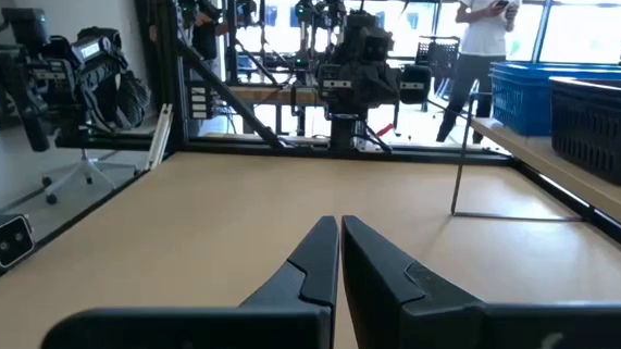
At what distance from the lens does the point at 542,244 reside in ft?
1.434

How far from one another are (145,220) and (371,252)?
464mm

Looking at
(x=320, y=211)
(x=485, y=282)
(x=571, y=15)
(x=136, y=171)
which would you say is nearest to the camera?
(x=485, y=282)

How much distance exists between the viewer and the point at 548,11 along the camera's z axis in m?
3.493

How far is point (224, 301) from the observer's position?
1.111ft

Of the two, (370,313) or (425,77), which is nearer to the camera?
(370,313)

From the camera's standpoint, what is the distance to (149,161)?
66.3cm

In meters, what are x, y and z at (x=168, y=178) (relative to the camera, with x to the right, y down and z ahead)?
(-0.242, 0.008, 0.601)

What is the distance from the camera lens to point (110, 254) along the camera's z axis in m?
0.403

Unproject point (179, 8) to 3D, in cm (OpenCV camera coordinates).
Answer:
(-25.6, -32.8, 69.6)

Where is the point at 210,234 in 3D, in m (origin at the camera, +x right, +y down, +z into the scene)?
(-0.126, 0.076, 0.447)

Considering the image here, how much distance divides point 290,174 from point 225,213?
164 mm

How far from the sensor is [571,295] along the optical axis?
13.84 inches

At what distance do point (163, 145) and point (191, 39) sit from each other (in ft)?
0.739

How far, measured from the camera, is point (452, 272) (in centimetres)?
38.3

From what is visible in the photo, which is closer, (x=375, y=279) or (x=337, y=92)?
(x=375, y=279)

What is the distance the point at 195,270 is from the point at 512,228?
407 mm

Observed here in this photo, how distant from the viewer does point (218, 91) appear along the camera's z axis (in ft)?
2.242

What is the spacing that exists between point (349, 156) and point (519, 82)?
0.352 metres

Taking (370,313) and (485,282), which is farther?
(485,282)

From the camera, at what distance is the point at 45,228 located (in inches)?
18.01

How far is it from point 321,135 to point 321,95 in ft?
0.640

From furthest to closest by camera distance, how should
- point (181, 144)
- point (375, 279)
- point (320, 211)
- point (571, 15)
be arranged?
point (571, 15)
point (181, 144)
point (320, 211)
point (375, 279)
